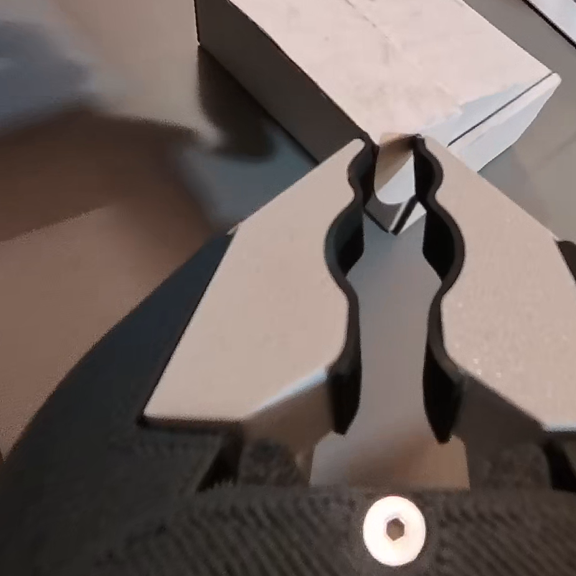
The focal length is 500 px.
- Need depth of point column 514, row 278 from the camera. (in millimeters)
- About 80mm.
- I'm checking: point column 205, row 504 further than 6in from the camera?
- No.
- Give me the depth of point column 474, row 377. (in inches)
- About 2.7in.
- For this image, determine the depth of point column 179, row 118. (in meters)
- Around 0.248m.
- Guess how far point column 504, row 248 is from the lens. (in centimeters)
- 8.6cm.
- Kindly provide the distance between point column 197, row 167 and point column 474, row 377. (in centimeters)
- I'd say 19.3cm.
